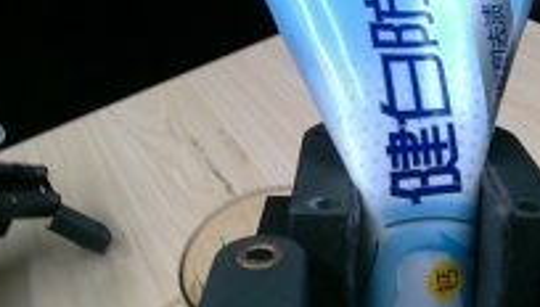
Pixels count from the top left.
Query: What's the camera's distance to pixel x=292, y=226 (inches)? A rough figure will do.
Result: 3
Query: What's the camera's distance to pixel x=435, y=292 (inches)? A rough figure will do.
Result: 3
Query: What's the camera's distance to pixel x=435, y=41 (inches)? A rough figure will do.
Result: 3
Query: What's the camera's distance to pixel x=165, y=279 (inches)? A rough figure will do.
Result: 15
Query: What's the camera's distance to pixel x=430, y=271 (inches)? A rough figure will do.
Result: 3
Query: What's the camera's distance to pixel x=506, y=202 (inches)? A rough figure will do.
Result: 3
